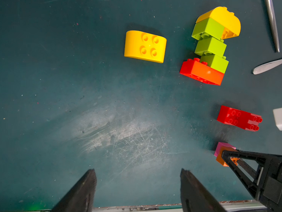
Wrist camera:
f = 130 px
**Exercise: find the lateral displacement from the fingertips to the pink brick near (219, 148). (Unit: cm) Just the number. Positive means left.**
-17.5

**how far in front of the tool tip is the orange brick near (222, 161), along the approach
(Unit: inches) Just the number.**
4.8

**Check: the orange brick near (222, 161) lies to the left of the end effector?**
no

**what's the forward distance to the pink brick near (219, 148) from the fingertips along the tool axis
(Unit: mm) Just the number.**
147

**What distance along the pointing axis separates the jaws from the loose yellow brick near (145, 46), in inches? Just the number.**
5.2

